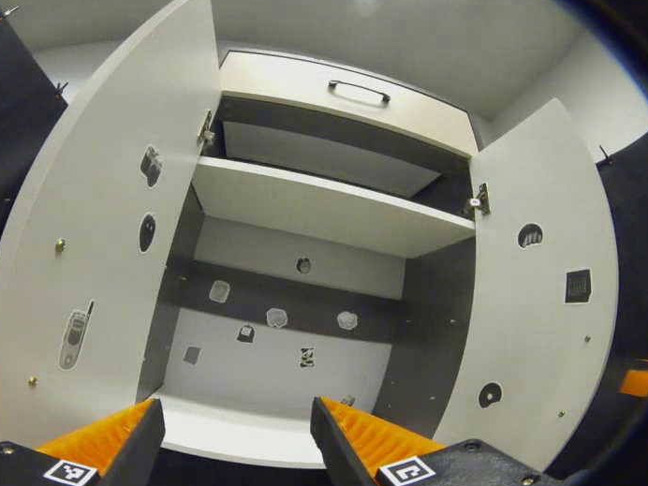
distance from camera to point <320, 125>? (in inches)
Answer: 7.7 inches
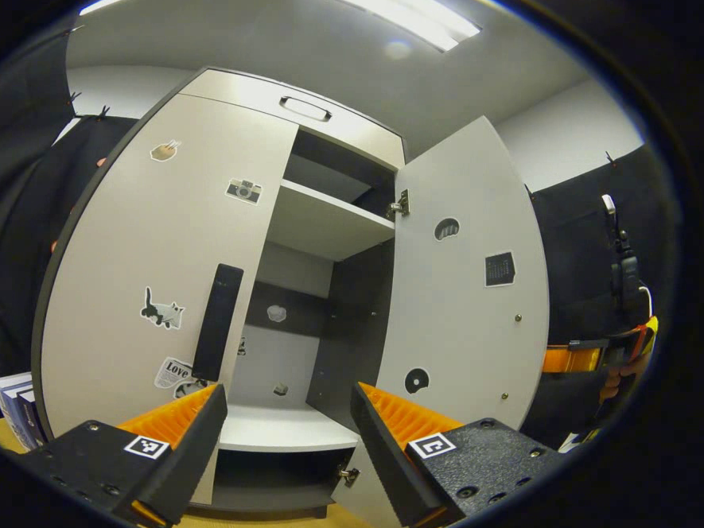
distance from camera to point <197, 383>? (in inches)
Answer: 8.8 inches
